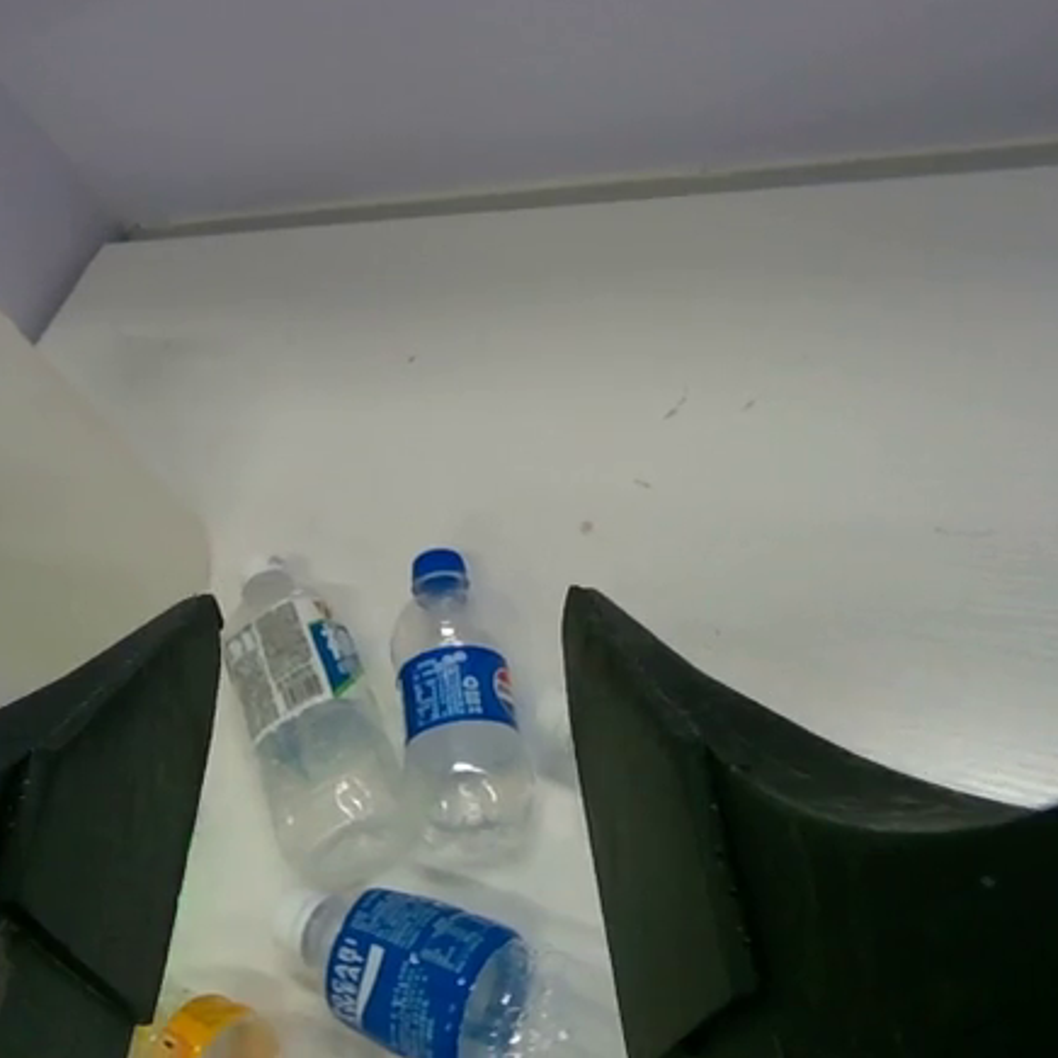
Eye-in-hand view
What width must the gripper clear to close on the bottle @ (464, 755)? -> 0.051 m.
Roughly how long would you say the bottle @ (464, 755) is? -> 0.160 m.
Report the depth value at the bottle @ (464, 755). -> 0.442 m.
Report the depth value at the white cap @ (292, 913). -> 0.441 m.
